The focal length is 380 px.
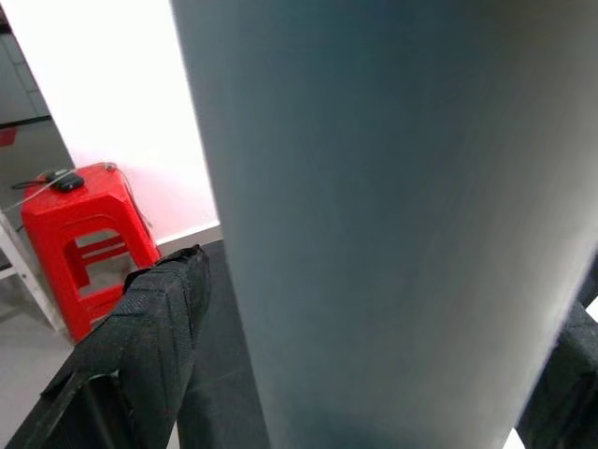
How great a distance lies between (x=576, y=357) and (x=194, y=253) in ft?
0.261

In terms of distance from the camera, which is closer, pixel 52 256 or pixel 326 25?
pixel 326 25

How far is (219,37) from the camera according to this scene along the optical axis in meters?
0.045

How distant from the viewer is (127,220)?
3.398 ft

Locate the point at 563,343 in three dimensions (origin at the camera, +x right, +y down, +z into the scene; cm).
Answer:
(4.7, 2.2, 6.7)

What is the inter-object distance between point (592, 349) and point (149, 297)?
0.260 feet

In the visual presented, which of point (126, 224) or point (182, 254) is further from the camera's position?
point (126, 224)

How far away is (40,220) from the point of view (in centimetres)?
92.7

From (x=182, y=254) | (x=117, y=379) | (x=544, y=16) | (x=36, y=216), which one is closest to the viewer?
(x=544, y=16)

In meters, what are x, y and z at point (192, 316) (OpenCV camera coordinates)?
(-0.024, 0.022, 0.085)

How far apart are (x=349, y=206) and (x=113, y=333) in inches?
1.88

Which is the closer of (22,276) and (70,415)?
(70,415)

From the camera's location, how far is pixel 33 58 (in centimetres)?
99.0

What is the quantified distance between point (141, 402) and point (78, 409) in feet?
0.036

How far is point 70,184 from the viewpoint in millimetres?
998

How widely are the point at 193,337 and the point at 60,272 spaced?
1138mm

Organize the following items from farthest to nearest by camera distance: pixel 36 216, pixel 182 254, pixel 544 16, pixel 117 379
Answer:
1. pixel 36 216
2. pixel 182 254
3. pixel 117 379
4. pixel 544 16

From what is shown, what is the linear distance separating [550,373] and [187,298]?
0.240 feet

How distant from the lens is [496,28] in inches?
1.49

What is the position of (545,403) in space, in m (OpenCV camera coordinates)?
(0.046, 0.034, 0.070)

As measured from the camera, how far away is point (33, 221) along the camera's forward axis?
92.5 centimetres

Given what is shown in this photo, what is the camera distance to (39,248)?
3.188 ft

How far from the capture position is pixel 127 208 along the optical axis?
3.348 ft
